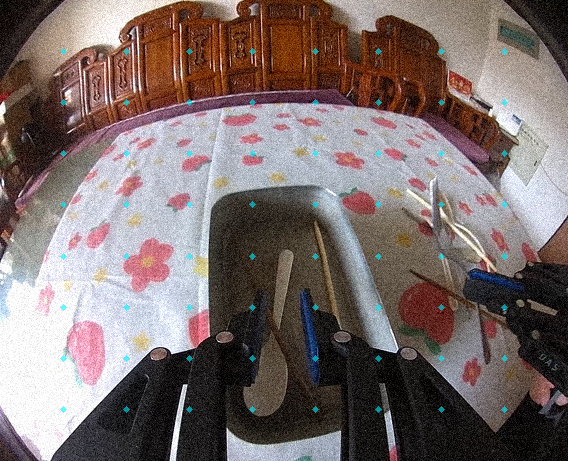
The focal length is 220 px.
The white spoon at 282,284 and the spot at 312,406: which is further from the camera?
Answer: The white spoon at 282,284
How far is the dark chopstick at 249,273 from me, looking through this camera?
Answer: 8.3 inches
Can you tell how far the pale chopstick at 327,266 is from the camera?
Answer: 8.7 inches
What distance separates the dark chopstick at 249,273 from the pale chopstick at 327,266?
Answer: 3.1 inches
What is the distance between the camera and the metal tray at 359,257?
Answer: 6.7 inches
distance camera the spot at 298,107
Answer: 20.1 inches
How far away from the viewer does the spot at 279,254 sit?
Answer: 8.6 inches
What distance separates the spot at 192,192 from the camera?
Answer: 11.3 inches
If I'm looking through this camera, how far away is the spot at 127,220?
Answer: 10.0 inches
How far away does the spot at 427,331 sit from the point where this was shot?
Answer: 7.0 inches
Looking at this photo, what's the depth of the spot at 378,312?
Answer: 5.6 inches
